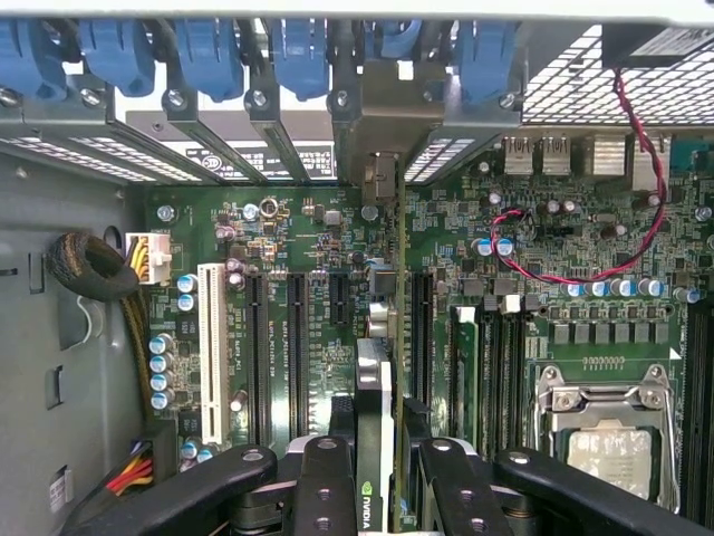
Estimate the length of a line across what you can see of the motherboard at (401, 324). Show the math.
True size ~ 27.4 cm
Endpoints: (151, 324), (690, 324)
Apparent size = 690 - 151 = 539 px
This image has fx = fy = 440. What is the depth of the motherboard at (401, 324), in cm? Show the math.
Depth = focal length * true size / apparent size = 440 * 27.4 / 539 = 22.4 cm
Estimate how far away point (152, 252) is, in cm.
19.4
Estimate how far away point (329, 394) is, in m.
0.222
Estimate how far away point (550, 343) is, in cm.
22.3
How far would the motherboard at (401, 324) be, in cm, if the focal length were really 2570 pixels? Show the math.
Depth = focal length * true size / apparent size = 2570 * 27.4 / 539 = 130.6 cm
